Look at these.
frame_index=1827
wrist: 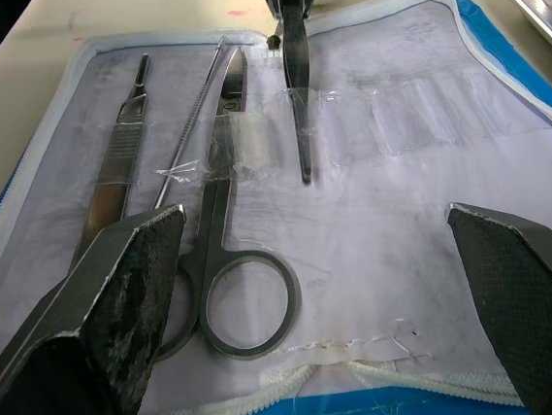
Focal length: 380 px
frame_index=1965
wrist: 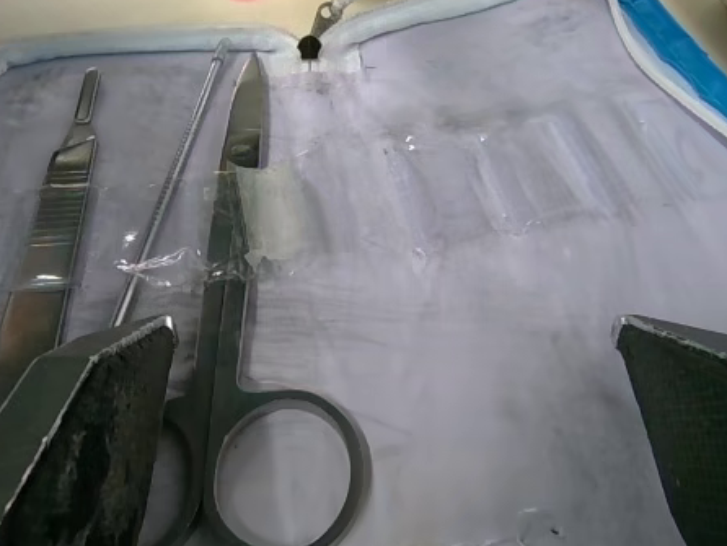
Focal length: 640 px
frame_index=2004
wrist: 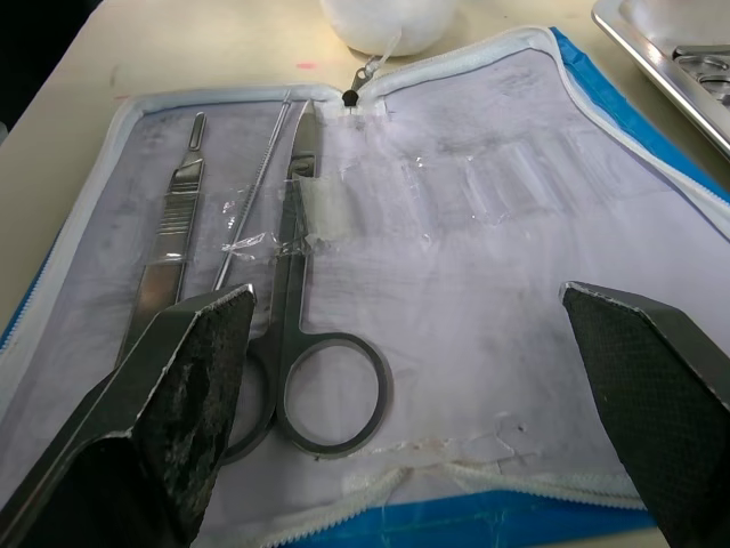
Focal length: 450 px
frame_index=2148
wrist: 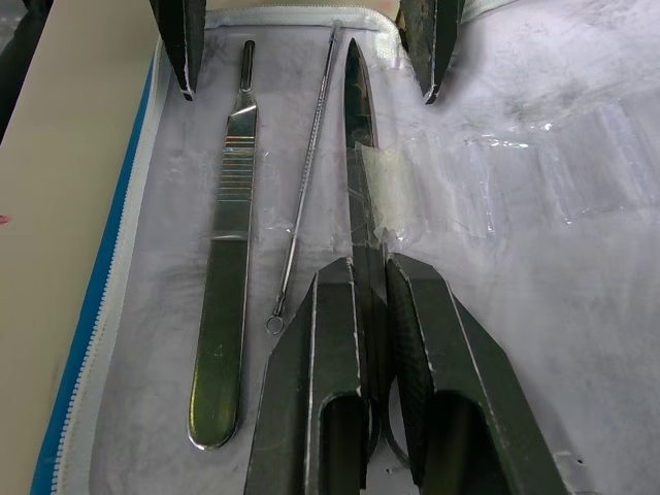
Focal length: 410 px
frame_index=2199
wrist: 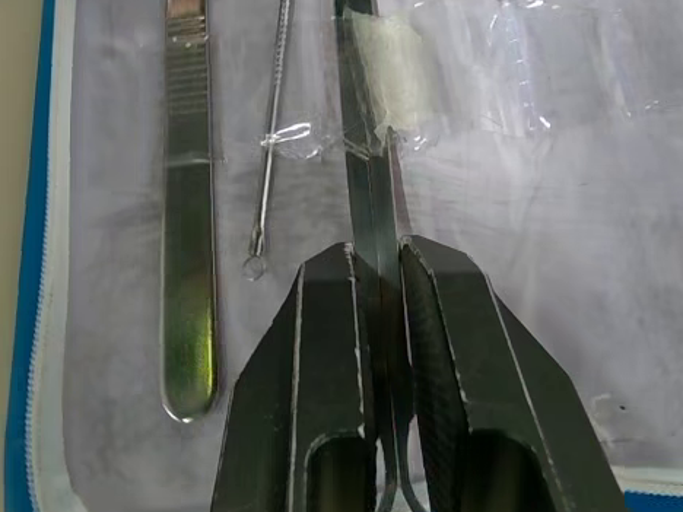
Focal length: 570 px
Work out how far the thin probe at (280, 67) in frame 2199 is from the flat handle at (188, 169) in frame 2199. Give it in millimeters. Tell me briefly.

Approximately 28 millimetres.

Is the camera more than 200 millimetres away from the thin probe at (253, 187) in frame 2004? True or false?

false

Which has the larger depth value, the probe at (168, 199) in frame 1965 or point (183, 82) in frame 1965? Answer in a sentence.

Point (183, 82) in frame 1965 is the more distant one.

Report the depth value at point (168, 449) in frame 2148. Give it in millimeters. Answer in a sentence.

The camera is 78 millimetres from point (168, 449) in frame 2148.

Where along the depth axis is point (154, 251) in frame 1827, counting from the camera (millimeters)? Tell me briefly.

Looks like 78 millimetres.

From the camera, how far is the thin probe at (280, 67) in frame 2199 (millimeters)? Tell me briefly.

Maybe 114 millimetres.

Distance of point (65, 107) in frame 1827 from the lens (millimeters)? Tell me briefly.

Depth: 135 millimetres.

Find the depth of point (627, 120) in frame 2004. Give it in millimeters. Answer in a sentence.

Its depth is about 144 millimetres.

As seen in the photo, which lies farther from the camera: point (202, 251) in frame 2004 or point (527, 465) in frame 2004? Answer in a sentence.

Point (202, 251) in frame 2004 is the more distant one.

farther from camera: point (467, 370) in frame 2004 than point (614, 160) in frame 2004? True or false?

false

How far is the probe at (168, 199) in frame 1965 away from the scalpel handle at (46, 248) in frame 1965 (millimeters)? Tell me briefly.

approx 26 millimetres

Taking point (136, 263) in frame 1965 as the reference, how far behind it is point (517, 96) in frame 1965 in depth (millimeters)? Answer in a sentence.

Point (517, 96) in frame 1965 is 32 millimetres farther back.

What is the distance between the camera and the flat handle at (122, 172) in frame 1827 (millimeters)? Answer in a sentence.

The camera is 118 millimetres from the flat handle at (122, 172) in frame 1827.

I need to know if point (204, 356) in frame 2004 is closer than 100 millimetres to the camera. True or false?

true

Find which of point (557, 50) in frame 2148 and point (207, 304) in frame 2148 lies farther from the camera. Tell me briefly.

Point (557, 50) in frame 2148, I'd say.

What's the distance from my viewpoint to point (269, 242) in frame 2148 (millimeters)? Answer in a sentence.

I'd estimate 100 millimetres.

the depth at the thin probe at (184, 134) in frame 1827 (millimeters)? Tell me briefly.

Maybe 127 millimetres.

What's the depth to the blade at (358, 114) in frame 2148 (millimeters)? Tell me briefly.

Maybe 116 millimetres.

